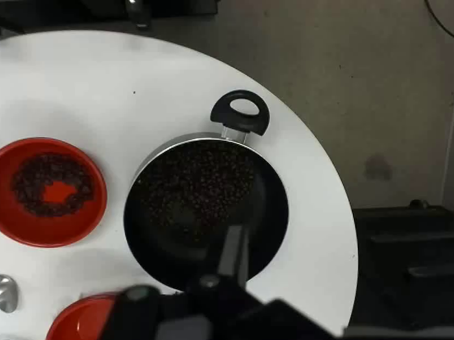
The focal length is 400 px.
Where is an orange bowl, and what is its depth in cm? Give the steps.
Position in the image: (31, 230)
Opposite edges: (42, 138), (42, 246)
Apparent size = 246 - 138 = 108 px
Actual size ~ 15.9 cm
Distance = focal length * actual size / apparent size = 400 * 15.9 / 108 = 58.9 cm
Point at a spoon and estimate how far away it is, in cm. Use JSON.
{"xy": [2, 289], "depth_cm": 63.1}
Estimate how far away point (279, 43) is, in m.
1.312
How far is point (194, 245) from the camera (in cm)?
67.1
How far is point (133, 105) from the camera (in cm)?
61.6
